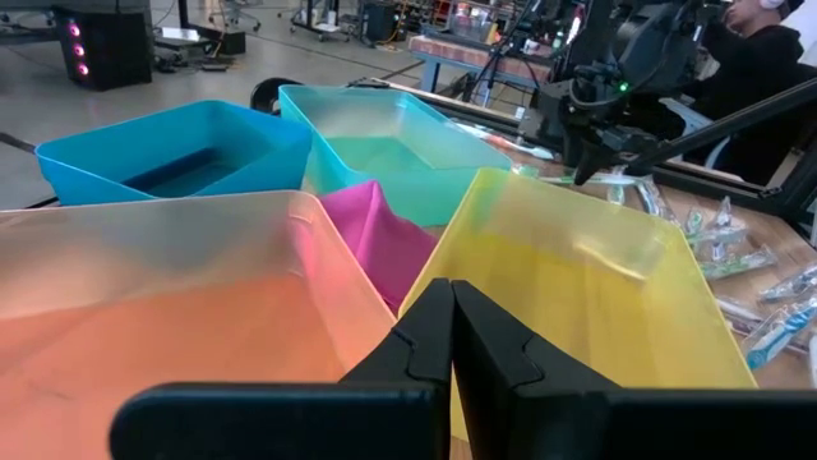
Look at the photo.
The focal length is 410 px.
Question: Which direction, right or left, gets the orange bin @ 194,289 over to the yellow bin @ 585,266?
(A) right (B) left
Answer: A

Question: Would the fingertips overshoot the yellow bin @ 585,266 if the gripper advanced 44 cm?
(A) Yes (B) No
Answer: A

